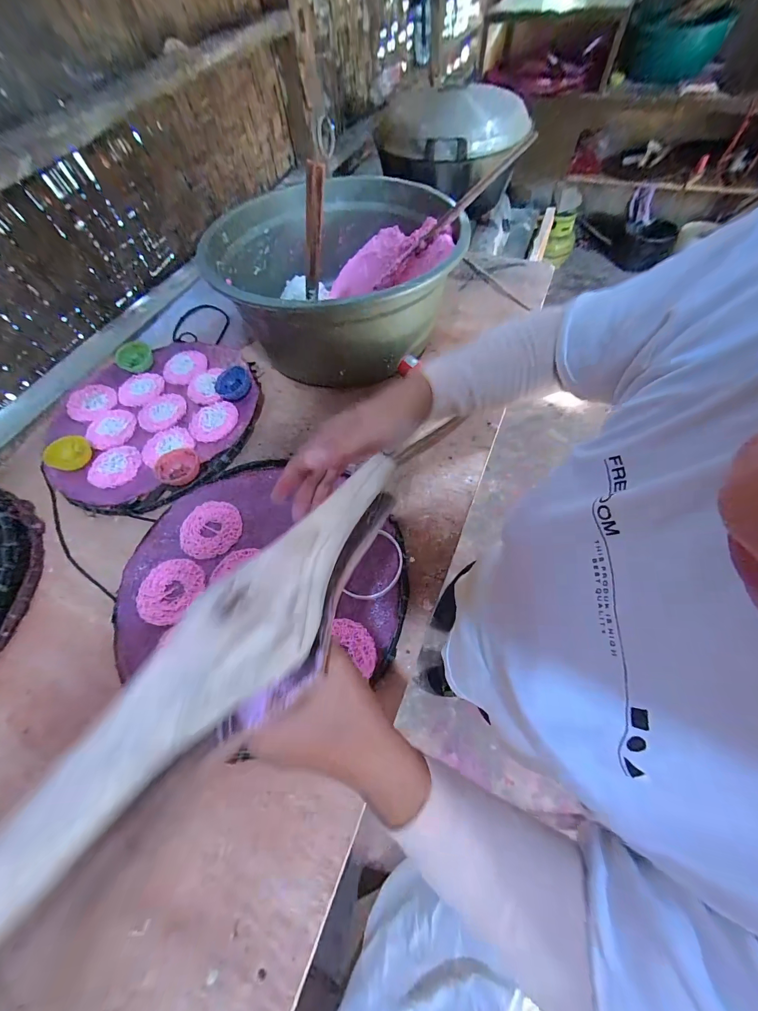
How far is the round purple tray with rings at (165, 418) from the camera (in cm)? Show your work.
Opposite edges: (49, 481), (254, 372)
True size: about 39.0 cm
Size in pixels = sqrt((254 - 49)^2 + (481 - 372)^2) = 232 px
Focal length: about 340 px
Depth = focal length * true size / size in pixels = 340 * 39.0 / 232 = 57.2 cm
